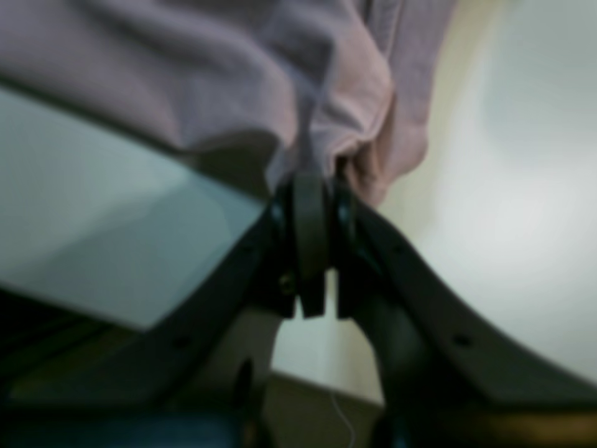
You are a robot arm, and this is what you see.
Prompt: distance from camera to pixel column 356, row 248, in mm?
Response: 88

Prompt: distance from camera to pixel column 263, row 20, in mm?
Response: 134

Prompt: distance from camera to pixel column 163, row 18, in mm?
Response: 135

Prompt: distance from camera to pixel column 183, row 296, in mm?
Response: 157

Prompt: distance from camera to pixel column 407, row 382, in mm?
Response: 68

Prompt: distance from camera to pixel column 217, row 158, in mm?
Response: 157

